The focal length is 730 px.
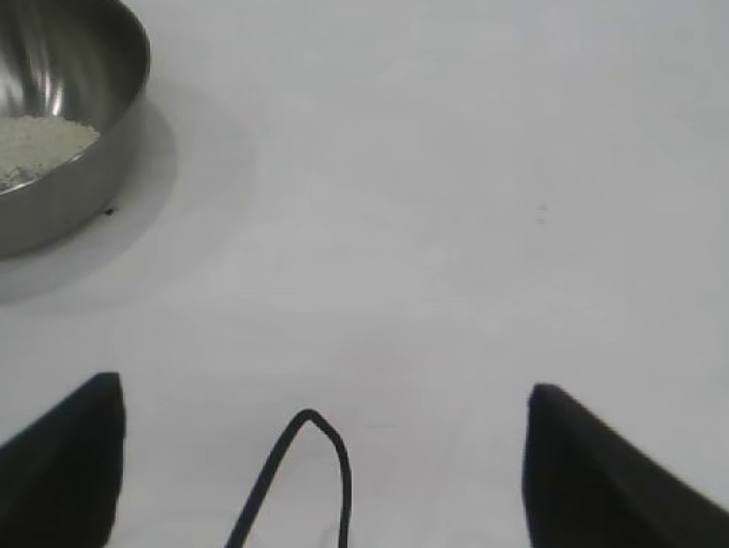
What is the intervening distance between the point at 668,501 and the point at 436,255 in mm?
355

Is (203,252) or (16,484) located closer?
(16,484)

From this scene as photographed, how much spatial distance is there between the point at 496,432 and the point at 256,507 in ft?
0.400

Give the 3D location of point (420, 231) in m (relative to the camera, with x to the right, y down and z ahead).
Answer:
(0.035, -0.027, 0.454)

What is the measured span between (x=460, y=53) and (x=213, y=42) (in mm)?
197

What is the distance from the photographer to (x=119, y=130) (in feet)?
1.302

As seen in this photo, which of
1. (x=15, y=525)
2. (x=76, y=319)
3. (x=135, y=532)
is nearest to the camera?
(x=15, y=525)

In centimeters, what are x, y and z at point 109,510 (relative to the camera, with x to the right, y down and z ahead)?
(-3.9, 3.6, 11.4)

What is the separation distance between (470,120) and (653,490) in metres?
0.452

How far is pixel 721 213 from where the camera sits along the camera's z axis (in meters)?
0.468

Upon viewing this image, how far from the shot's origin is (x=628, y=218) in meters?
0.464

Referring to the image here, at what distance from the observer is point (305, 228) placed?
45.4 centimetres

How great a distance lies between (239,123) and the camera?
1.689ft

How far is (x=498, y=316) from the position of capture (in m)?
0.415

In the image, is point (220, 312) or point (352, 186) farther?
point (352, 186)

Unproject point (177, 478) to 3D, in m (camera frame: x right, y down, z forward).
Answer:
(-0.089, 0.097, 0.353)

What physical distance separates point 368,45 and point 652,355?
323mm

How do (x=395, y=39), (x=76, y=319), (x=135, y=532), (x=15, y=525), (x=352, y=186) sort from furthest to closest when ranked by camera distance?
(x=395, y=39), (x=352, y=186), (x=76, y=319), (x=135, y=532), (x=15, y=525)

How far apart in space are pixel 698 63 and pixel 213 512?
0.477 meters

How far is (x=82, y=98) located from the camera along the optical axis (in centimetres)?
49.4

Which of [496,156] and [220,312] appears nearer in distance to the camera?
[220,312]

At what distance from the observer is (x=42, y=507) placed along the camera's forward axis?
90mm

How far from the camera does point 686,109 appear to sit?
0.531 metres
